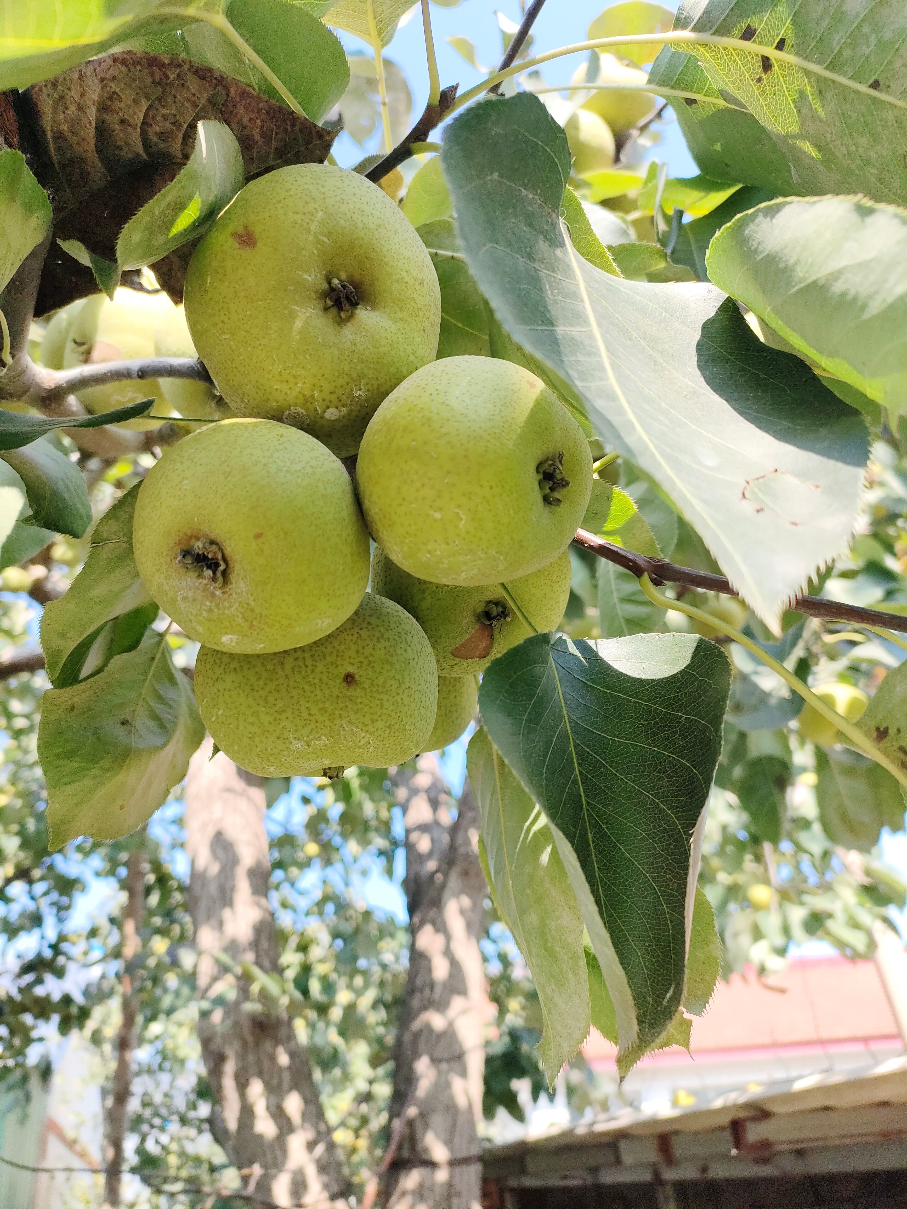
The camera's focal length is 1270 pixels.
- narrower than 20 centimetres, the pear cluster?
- Yep
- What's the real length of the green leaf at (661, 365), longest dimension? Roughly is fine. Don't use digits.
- Thirteen centimetres
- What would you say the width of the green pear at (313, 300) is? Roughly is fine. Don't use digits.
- Seven centimetres
